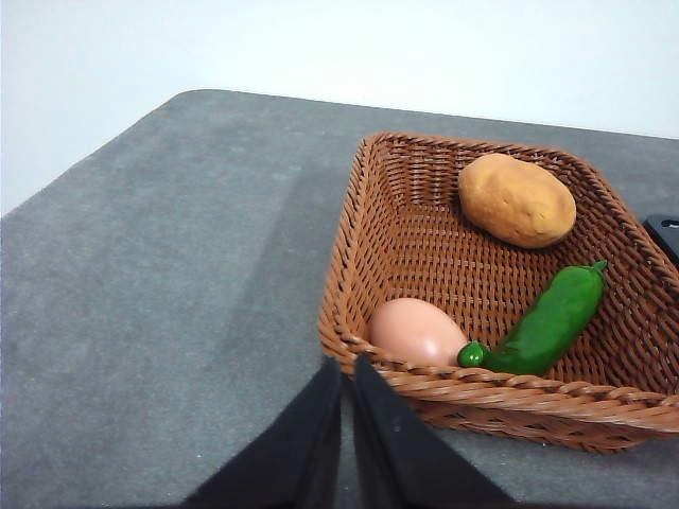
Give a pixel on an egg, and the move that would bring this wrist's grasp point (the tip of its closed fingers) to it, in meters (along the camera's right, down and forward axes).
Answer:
(417, 330), offset (0.034, 0.008, 0.118)

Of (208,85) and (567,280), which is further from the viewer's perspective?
(208,85)

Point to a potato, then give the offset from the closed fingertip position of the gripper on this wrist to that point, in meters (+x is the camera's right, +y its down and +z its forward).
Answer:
(516,200), offset (0.121, -0.069, 0.227)

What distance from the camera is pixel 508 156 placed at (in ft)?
1.27

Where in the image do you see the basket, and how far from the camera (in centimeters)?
[424,191], 43.4 centimeters

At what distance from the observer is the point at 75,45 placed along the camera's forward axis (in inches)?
26.21

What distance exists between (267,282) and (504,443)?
18.1 centimetres

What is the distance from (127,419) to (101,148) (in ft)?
1.17

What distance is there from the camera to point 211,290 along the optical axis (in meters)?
0.33

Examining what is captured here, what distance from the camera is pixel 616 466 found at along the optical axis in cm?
24.0

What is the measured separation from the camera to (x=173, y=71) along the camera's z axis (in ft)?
2.25

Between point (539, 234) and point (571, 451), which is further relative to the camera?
point (539, 234)

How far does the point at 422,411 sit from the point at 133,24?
2.165 ft

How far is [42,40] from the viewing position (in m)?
0.66

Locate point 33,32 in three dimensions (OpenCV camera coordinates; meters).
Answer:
(-0.426, -0.303, 0.653)

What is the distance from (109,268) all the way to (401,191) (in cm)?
24.2

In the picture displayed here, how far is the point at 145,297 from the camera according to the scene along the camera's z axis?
1.031 ft

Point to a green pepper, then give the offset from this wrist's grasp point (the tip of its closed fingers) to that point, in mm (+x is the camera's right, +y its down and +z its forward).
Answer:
(543,323), offset (108, 8, 144)

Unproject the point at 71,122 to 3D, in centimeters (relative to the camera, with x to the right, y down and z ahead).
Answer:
(-41.0, -19.8, 72.0)

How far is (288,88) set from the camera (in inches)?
27.50

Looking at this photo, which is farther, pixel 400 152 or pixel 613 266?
pixel 400 152
